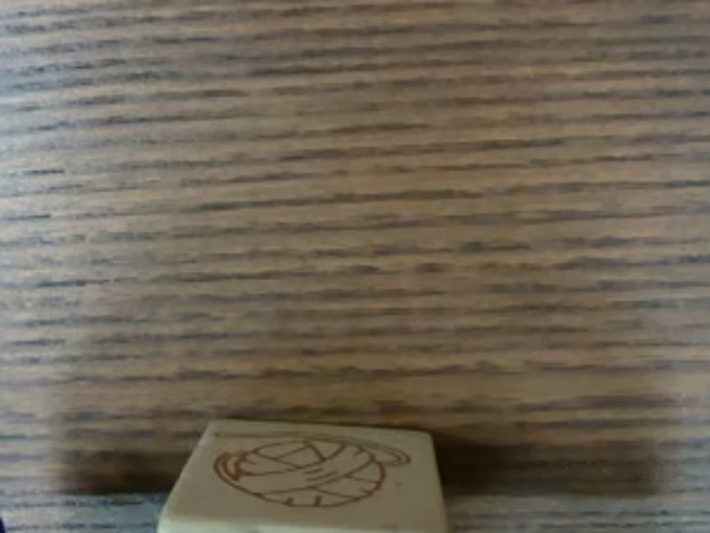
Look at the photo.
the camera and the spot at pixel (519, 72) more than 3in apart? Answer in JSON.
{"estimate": true}
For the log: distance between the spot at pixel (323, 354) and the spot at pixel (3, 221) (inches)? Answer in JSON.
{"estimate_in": 1.8}
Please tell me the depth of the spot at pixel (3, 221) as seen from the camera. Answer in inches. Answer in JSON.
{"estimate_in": 4.1}
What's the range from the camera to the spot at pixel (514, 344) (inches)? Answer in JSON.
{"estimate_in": 4.1}
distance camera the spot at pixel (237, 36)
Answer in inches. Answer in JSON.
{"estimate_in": 3.9}
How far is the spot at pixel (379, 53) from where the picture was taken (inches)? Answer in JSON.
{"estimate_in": 3.9}
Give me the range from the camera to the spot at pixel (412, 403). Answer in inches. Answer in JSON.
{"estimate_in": 4.2}
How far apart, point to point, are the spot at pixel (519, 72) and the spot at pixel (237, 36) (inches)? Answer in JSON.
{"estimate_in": 1.4}
